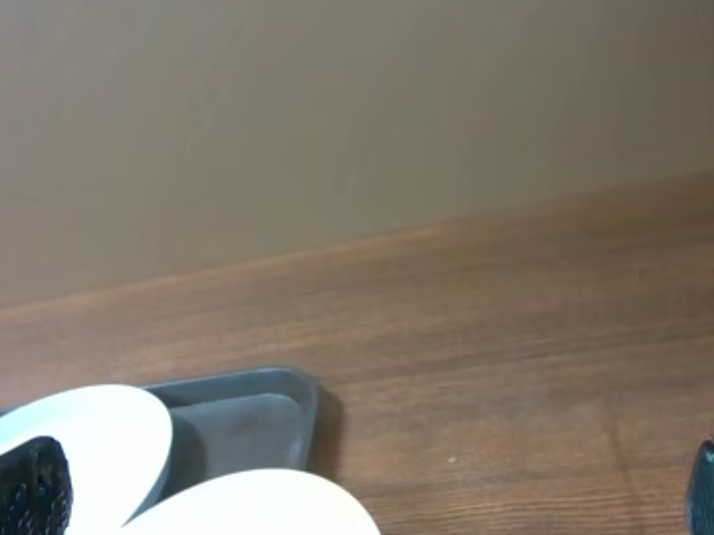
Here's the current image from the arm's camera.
Q1. what depth is the point at (274, 290) at
Measure in millimeters. Format: JSON
A1. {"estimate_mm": 583}

Q2. Who is nearer to the camera, the point at (518, 256) or the tray at (246, 405)? Format: JSON
A2. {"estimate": "tray at (246, 405)"}

Q3. Note to self: check how much farther the point at (500, 218) is from the camera than the point at (669, 385). Measure in millimeters. Format: JSON
A3. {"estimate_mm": 241}

Q4. Depth reading at the point at (532, 119), in millimeters? Format: JSON
A4. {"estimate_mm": 569}

